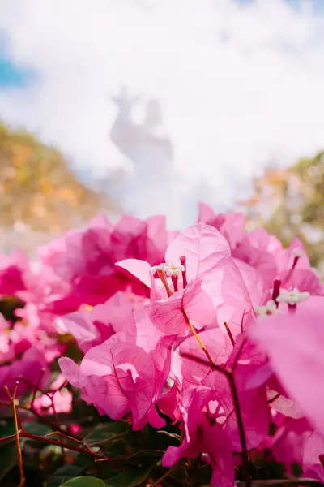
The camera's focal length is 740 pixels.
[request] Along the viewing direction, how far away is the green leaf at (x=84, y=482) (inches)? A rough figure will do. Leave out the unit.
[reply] 13
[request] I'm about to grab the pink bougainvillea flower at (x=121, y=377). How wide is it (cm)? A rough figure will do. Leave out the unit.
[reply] 5
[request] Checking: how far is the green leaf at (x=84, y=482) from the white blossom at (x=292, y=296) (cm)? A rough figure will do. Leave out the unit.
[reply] 12
